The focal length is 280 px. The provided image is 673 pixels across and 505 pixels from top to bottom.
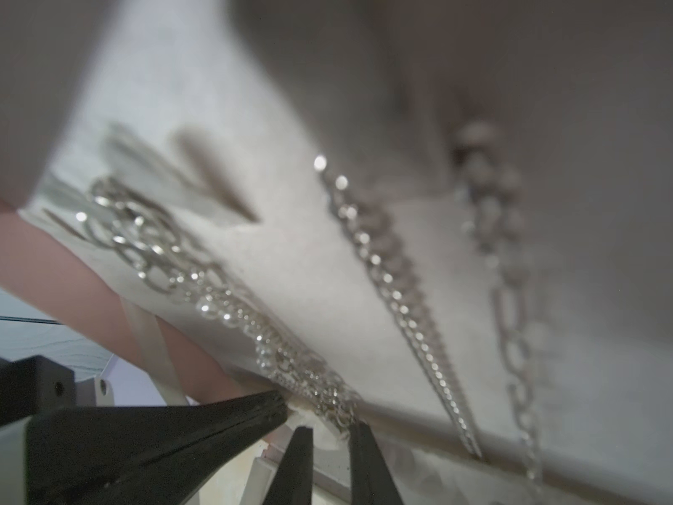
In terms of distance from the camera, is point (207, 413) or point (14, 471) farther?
point (207, 413)

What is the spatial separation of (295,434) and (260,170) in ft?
0.246

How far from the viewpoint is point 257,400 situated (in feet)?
0.357

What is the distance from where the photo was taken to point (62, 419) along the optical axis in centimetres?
7.3

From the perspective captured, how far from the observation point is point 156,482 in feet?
0.258

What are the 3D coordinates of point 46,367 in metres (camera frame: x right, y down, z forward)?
(-0.121, 0.045, 0.112)

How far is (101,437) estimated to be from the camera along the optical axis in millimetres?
76

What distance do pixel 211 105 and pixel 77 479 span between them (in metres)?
0.094

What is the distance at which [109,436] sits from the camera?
0.253 feet

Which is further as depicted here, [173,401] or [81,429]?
[173,401]

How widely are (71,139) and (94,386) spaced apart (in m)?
0.141

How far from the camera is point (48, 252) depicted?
0.279 feet

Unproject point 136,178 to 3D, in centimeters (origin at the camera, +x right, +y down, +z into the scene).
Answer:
(-3.2, -1.1, 4.5)

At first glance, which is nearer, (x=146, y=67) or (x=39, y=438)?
(x=146, y=67)

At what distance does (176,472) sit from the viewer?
8.3 cm

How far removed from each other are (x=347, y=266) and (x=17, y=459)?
0.095 meters

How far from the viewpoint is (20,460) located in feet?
0.214
